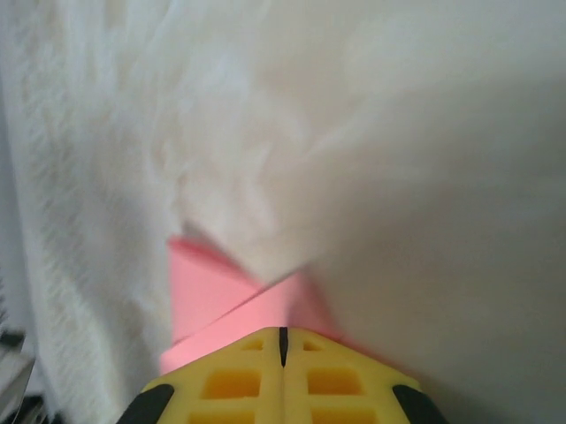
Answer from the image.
> Who's closer to the camera, the spot at pixel <239, 138> or the spot at pixel <90, 276>? Return JSON.
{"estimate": "spot at pixel <239, 138>"}
> What's the straight distance from the spot at pixel <239, 138> over to the spot at pixel <313, 291>? Give it in mm. Return JSON.
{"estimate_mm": 50}
> Estimate how far from the lens the spot at pixel <446, 211> is. Give it in mm. Return JSON.
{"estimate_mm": 63}
